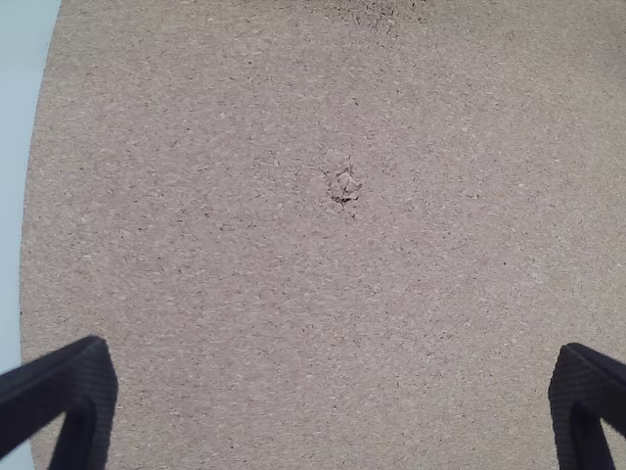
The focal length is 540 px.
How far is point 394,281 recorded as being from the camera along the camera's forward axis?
19.9 cm

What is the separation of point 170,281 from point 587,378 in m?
0.142

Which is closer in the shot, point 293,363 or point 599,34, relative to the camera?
point 293,363

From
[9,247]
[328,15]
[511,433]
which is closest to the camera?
[9,247]

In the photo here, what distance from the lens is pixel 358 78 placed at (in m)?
0.195

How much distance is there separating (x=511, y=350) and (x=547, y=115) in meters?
0.102

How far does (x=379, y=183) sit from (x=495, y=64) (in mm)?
75

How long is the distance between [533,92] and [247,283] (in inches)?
5.64

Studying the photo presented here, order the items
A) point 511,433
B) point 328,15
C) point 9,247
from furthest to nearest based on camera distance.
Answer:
point 511,433 > point 328,15 > point 9,247

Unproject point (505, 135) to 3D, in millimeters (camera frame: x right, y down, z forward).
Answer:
(69, -45, 209)

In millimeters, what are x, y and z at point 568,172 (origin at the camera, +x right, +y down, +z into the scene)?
(102, -32, 216)

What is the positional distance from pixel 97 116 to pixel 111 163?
0.063ft

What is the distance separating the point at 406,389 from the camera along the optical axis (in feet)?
0.659

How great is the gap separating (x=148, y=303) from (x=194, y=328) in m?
0.019

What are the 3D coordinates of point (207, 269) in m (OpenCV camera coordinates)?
(-0.045, 0.009, 0.184)

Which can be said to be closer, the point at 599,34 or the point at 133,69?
the point at 133,69

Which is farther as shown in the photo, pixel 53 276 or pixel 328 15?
pixel 328 15

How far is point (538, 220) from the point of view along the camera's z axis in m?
0.213

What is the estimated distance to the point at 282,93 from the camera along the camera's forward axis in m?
0.189

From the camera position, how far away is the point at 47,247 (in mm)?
171

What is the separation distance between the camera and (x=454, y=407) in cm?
20.6

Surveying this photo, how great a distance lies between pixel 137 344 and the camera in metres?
0.178

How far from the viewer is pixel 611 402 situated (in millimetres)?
74
